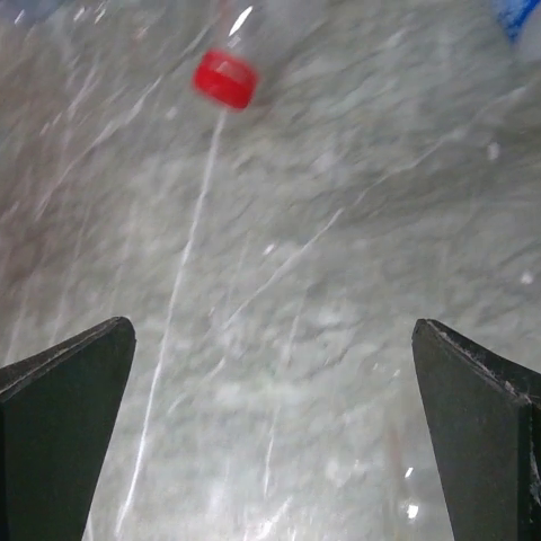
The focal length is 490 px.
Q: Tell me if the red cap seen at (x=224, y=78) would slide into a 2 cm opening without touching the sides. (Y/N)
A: N
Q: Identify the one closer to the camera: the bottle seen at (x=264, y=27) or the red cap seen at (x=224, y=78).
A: Looks like the red cap.
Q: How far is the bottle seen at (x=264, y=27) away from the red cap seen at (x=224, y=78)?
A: They're about 0.068 m apart.
